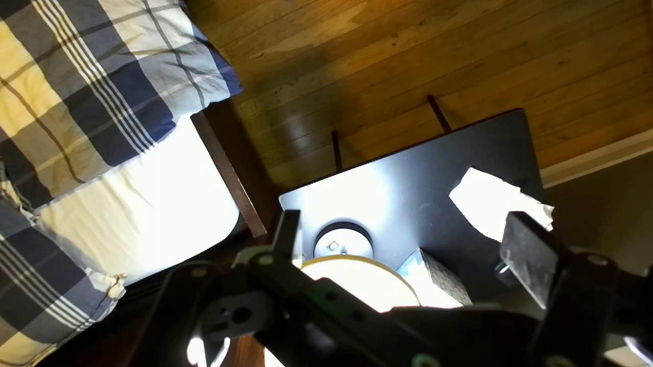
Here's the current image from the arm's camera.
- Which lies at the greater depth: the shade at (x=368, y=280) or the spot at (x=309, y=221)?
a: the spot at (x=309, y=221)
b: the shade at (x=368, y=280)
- a
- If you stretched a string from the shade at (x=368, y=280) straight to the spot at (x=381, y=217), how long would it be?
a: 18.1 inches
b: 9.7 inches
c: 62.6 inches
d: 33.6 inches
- b
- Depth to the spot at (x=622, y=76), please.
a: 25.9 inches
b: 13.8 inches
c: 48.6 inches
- c
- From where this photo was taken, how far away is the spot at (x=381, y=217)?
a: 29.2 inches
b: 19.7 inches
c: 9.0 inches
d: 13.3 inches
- a
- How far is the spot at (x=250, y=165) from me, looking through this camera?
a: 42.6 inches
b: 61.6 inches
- a
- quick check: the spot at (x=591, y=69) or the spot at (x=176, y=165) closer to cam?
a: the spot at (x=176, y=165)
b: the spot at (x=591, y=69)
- a
